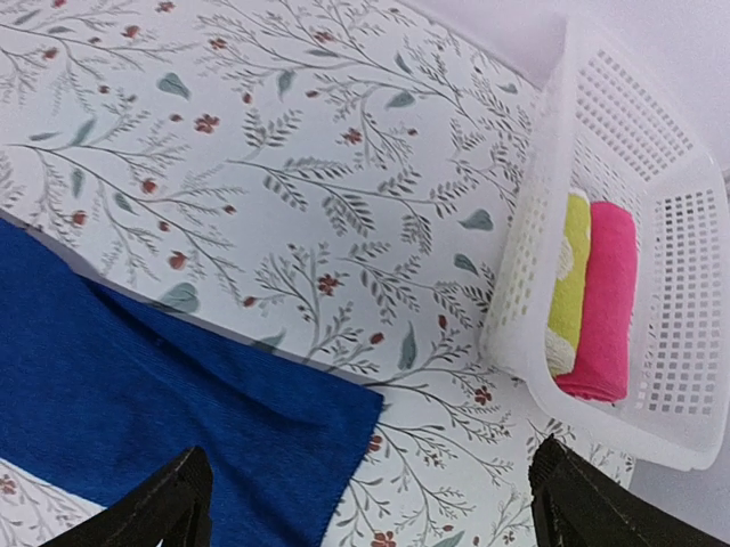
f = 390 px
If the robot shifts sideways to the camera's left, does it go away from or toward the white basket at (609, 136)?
away from
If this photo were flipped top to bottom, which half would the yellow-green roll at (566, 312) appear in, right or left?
right
